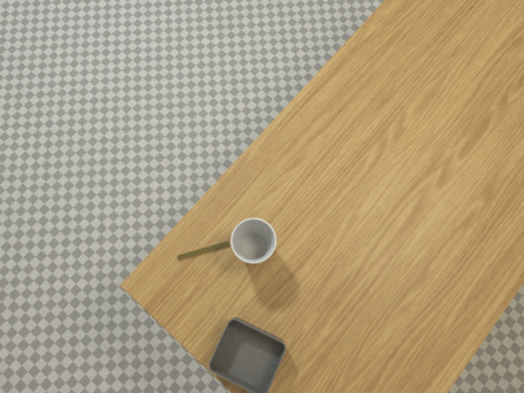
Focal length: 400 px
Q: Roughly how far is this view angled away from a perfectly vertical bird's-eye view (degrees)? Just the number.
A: 14
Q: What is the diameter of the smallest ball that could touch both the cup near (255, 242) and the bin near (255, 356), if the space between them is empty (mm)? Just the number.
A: 114
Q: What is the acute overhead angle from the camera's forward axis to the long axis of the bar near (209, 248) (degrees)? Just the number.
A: 74
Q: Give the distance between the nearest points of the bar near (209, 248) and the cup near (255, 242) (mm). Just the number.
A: 22
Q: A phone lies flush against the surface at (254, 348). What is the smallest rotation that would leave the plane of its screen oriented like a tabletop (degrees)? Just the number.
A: 0
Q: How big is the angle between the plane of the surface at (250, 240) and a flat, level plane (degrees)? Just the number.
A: 0
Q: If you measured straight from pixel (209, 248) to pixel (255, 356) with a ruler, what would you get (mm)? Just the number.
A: 242
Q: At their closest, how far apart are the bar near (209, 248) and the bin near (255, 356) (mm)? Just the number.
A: 148
